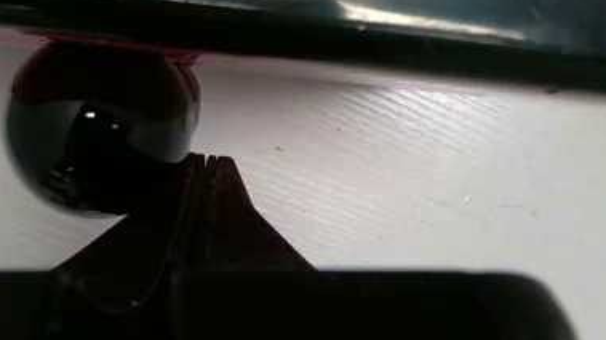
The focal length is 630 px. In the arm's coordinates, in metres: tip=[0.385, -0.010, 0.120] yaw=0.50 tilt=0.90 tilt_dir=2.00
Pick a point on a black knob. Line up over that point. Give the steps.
Black knob: at (101, 128)
Where the gripper would land: (196, 143)
Gap right in the picture ≈ -0.020 m
Gap up in the picture ≈ 0.012 m
Picture right, in the arm's axes = (cos(yaw), sin(yaw)) = (cos(0.50), sin(0.50)) = (0.878, 0.479)
Picture up, in the arm's axes = (-sin(yaw), cos(yaw)) = (-0.479, 0.878)
Move = gap right * picture right + gap up * picture up = -0.020 * (0.878, 0.479) + 0.012 * (-0.479, 0.878) = (-0.023, 0.001) m
New position = tip + move = (0.385, -0.010) + (-0.023, 0.001) = (0.362, -0.009) m
Length of the move = sqrt((-0.023)^2 + 0.001^2) = 0.023 m
Lined up before moving (within 0.02 m)? 0.023 >= 0.02, so no
